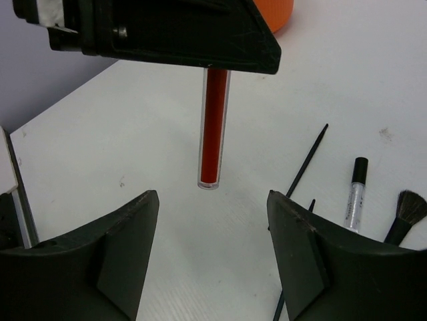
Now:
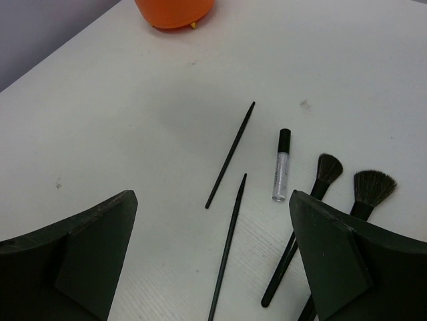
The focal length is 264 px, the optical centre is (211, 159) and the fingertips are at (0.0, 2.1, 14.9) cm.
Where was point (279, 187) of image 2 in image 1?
[352, 220]
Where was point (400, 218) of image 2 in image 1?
out of view
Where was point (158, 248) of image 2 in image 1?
[215, 263]
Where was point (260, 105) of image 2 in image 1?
[334, 128]
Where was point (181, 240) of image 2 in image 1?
[240, 259]
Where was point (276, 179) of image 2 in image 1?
[349, 211]
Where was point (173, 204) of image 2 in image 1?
[234, 220]
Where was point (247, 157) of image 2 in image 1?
[317, 182]
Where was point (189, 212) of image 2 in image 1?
[250, 232]
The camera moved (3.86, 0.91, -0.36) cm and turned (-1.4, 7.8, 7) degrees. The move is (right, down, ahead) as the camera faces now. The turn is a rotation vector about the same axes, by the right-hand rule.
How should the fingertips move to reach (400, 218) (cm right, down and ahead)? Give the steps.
In image 1: out of view, so can't triangulate
Depth ≈ 26.0 cm
Right of the camera ≈ 19.0 cm
Down from the camera ≈ 5.9 cm
From the fingertips = (right, down, depth) - fingertips = (19.0, 5.9, 26.0) - (0.0, 2.1, 14.9) = (19.0, 3.8, 11.1) cm
Is that point where the fingertips would close? no
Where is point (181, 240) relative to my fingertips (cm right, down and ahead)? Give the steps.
In image 1: (240, 259)
Lens distortion: small
With the camera's turn undone = (240, 259) rotated by (1.4, -7.8, -7) degrees = (215, 249)
Disparity in x = 215 - 181 = 34 px
Pixels from centre = 215 - 211 = 4 px
Depth = (focal length × move right - pixels from centre × move ahead) / disparity = (264 × 3.86 - 4 × (-0.36)) / 34 = (1019.04 - (-1.44)) / 34 = 1020.48 / 34 = 30.0 cm
Right of the camera = (x - centre x) × depth / focal length = (181 - 211) × 30.0 / 264 = -3.4 cm
Down from the camera = (y - centre y) × depth / focal length = (240 - 159) × 30.0 / 264 = 9.2 cm
From the fingertips = (right, down, depth) - fingertips = (-3.4, 9.2, 30.0) - (0.0, 2.1, 14.9) = (-3.4, 7.1, 15.1) cm
Is that point where the fingertips would close? no
